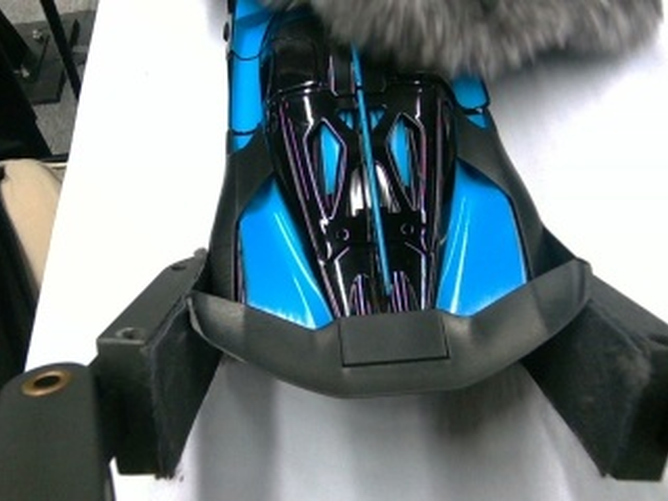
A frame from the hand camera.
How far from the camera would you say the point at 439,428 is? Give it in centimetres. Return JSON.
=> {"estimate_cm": 9.7}
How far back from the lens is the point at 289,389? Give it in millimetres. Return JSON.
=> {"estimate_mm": 101}
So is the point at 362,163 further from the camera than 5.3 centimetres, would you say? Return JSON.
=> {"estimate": true}
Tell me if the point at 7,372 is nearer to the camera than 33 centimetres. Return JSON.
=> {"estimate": true}
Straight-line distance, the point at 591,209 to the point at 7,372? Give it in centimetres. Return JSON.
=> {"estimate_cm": 21.9}
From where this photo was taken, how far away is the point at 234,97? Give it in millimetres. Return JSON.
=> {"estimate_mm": 94}
